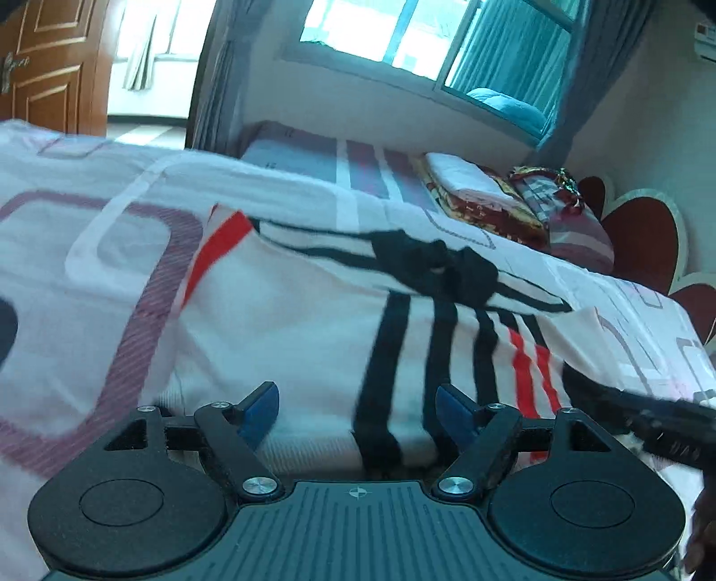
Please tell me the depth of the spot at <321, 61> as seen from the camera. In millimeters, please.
Approximately 1312 millimeters.
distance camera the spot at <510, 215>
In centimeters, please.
About 125.0 centimeters.
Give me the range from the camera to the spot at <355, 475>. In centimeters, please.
Maybe 14.8 centimeters.
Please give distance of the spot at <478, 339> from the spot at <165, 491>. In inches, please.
Estimated: 9.2 inches.
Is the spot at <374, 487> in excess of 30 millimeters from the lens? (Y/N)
Y
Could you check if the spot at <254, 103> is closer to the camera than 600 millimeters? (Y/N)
N
